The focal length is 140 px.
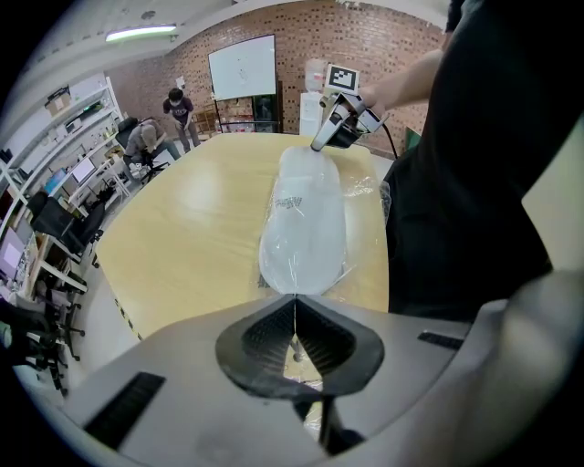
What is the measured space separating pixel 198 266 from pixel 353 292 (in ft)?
0.628

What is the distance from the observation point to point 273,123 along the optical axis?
188.3 cm

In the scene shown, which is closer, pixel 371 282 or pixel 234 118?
pixel 371 282

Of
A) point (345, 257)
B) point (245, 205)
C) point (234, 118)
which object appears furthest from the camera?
point (234, 118)

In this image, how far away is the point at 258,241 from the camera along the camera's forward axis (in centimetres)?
17.7

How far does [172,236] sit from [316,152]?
308mm

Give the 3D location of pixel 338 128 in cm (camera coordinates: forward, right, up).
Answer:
(23.3, 9.2, 20.1)

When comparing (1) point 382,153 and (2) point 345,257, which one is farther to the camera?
(1) point 382,153

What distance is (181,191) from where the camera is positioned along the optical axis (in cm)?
24.6

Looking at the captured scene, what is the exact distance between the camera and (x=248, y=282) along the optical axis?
0.146 metres

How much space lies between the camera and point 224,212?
0.208m

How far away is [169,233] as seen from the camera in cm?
18.2

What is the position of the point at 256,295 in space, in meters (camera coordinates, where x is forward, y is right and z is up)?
(0.137, -0.039, -0.072)

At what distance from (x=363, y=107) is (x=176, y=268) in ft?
1.382

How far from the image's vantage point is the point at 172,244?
0.560 ft

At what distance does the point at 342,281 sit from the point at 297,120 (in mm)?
2777

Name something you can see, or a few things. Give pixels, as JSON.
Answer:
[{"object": "shoe", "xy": [306, 229]}]

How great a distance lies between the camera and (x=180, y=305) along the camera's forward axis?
123 mm
